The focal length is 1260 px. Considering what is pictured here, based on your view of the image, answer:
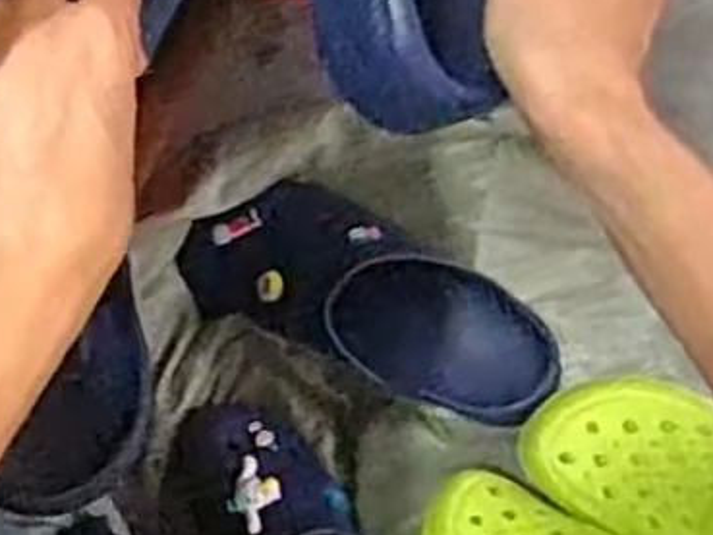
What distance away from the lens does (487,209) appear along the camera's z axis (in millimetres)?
1044

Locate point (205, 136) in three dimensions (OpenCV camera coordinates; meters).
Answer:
(-0.119, -0.104, 1.003)

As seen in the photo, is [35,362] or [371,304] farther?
[371,304]

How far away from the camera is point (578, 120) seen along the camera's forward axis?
49.3cm

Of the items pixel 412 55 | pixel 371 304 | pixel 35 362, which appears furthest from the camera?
pixel 371 304

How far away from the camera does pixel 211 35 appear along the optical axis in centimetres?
98.0

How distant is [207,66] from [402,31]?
527 millimetres

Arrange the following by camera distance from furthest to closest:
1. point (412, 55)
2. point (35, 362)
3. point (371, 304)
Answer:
point (371, 304) > point (412, 55) > point (35, 362)

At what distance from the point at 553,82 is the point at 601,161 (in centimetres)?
3.4

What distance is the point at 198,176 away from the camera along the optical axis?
39.80 inches

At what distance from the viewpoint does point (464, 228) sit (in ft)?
3.473

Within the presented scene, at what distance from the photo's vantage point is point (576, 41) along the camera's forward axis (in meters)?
0.490

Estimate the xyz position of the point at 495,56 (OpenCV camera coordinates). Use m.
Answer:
(0.049, -0.079, 0.510)

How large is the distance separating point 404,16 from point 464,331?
53.8 centimetres

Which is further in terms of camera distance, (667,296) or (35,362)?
(667,296)

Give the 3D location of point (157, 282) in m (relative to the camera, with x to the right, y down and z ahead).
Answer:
(-0.164, 0.012, 1.043)

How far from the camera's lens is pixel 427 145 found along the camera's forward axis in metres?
1.053

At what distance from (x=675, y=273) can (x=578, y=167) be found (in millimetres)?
51

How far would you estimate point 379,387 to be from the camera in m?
0.991

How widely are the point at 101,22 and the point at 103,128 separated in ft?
0.104

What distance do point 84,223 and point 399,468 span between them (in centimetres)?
71.9

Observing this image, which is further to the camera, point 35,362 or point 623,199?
point 623,199

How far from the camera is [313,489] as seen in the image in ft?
3.228
